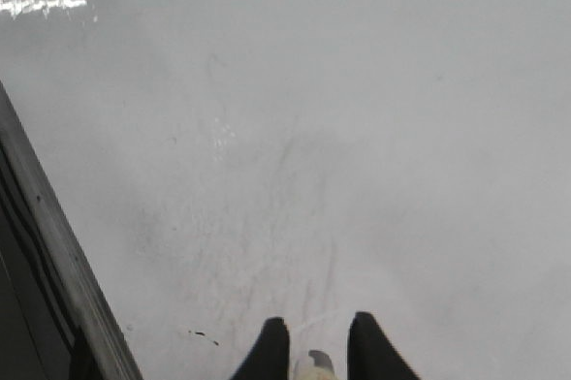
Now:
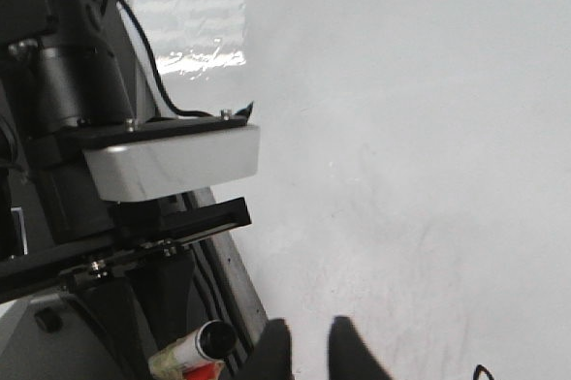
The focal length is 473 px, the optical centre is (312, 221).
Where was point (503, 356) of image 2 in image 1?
[371, 288]
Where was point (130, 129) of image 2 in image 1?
moved
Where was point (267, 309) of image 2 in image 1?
[89, 255]
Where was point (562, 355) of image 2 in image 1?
[433, 281]
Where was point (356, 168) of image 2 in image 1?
[204, 80]
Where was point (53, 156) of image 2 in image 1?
out of view
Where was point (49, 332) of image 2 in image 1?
out of view
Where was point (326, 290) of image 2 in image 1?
[166, 228]
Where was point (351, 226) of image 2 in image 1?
[198, 150]
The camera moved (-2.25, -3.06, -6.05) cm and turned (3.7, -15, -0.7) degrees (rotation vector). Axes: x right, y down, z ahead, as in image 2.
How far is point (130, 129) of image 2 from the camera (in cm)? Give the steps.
Match in image 1: it moved, so can't triangulate
Depth ≈ 18.0 cm
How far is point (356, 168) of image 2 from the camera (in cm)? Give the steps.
Match in image 1: (204, 80)
Lens distortion: small
Corrected for the turn = (204, 80) rotated by (-3.7, 15, 0.7) degrees = (332, 115)
Parallax in y = 115 − 168 = -53 px
Pixels from centre = 115 − 221 = -106 px
Depth = (focal length × move down − pixels from centre × move ahead) / parallax = (473 × (-3.06) − (-106) × (-6.05)) / (-53) = (-1447.38 − 641.3) / (-53) = -2088.68 / (-53) = 39.4 cm
